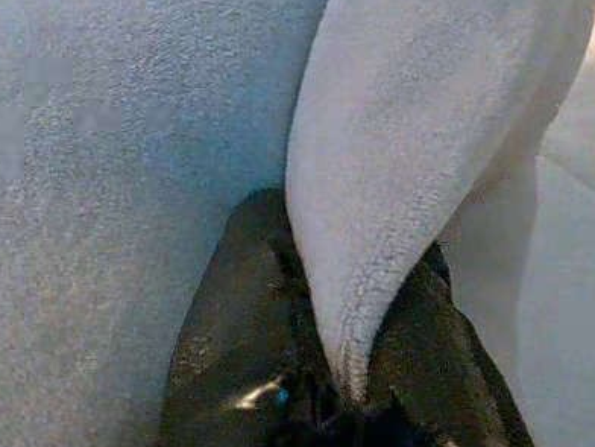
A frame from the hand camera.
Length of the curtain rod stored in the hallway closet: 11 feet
<question>Does the spot at pixel x=176, y=256 lie farther from the camera than the spot at pixel x=272, y=330?</question>
<answer>yes</answer>
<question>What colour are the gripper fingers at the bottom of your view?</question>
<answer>They are very dark, close to black.</answer>
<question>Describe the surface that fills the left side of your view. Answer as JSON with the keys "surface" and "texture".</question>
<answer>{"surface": "pale blue-grey, fabric-like material", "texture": "finely textured"}</answer>
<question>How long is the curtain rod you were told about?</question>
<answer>11 feet</answer>
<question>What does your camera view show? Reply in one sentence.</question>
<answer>A close-up of my dark gripper fingers with a fold of pale, soft-looking fabric gathered between them, and more pale material around it.</answer>
